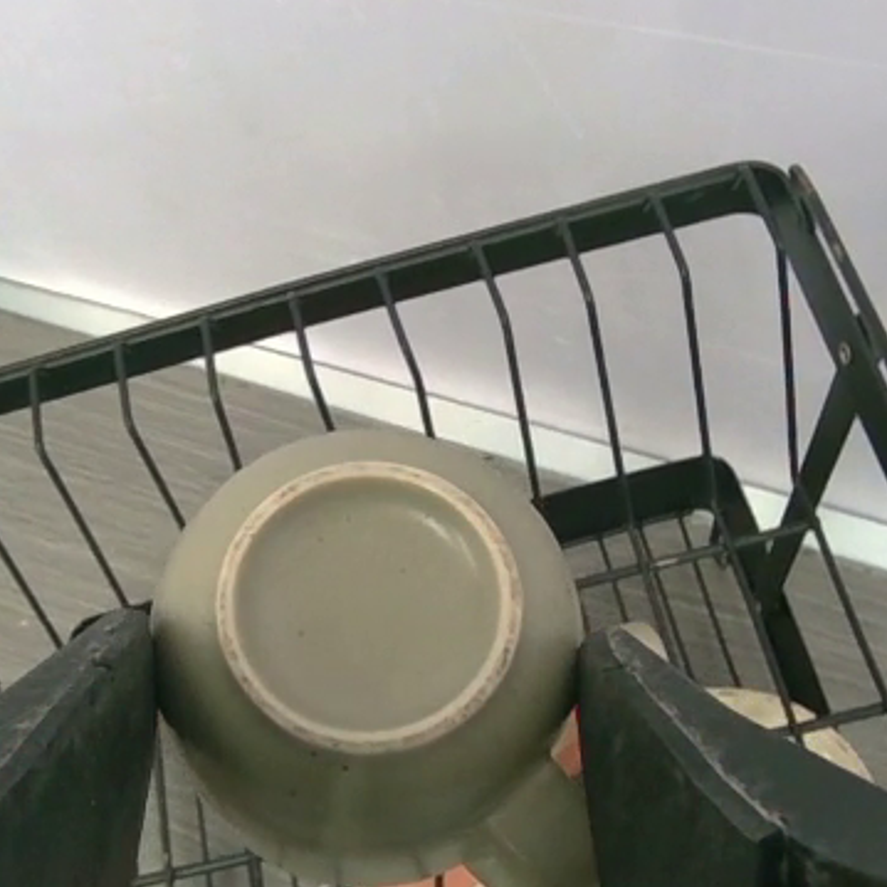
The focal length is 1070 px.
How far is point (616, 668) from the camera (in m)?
0.121
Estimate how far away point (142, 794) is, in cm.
12.2
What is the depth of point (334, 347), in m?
0.553
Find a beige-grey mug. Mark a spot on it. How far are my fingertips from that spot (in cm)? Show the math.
Where the fingertips would meet: at (368, 649), depth ≈ 14.9 cm
Beige-grey mug: at (369, 623), depth ≈ 12.6 cm
Forward = object depth − fingertip depth = 12.6 − 14.9 = -2.3 cm
Right of the fingertips ≈ 0.1 cm
Down from the fingertips ≈ -0.6 cm
Distance = √(forward² + right² + down²) = √((-2.3)² + 0.1² + (-0.6)²) = 2.4 cm
